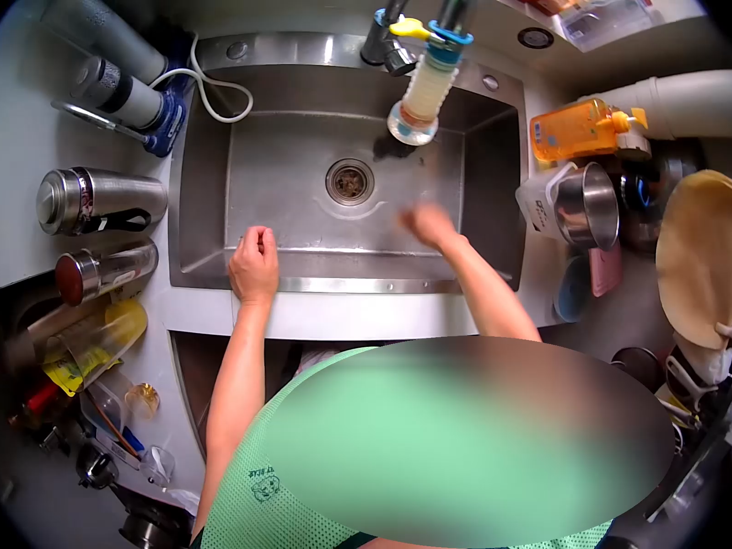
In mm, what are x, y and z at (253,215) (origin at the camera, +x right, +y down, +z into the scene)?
(-253, -131, 591)

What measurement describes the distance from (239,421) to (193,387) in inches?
17.33

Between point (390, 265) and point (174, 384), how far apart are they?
1.701 ft

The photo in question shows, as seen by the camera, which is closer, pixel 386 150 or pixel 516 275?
pixel 516 275

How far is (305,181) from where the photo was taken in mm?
603

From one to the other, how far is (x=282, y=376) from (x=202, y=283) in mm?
243

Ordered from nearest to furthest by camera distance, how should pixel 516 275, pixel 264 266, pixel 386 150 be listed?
pixel 264 266 < pixel 516 275 < pixel 386 150

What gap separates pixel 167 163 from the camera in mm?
355

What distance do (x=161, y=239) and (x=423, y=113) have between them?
434mm

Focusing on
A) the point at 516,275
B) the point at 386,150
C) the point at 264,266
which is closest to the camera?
the point at 264,266

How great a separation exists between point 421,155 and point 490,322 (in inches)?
18.14

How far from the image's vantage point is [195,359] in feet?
1.994

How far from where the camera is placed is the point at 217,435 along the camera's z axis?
0.265 metres

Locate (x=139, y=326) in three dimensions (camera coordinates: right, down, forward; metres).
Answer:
(-0.374, 0.092, 0.352)

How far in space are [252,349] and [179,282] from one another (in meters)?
0.181

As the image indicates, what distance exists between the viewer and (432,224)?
45.6 centimetres

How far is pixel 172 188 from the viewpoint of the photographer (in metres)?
0.367

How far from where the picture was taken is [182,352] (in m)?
0.584

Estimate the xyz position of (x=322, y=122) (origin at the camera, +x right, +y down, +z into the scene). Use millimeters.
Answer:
(-96, -346, 572)

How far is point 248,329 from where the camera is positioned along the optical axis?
0.364m

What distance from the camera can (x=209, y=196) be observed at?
539 mm
